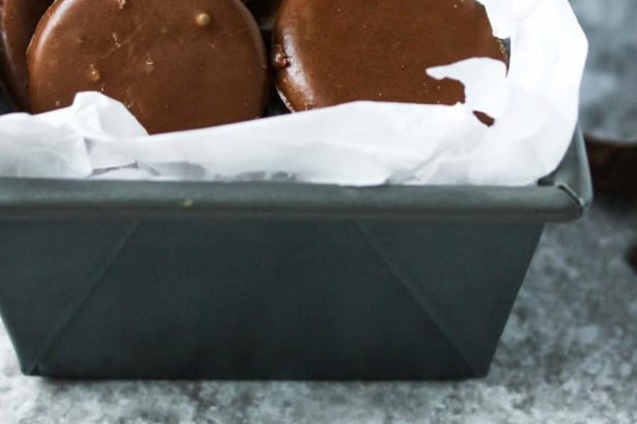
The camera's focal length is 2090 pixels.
Work out how far the chocolate covered cookie located at (151, 48) is from the camera's viewpoint.
40.3 centimetres.

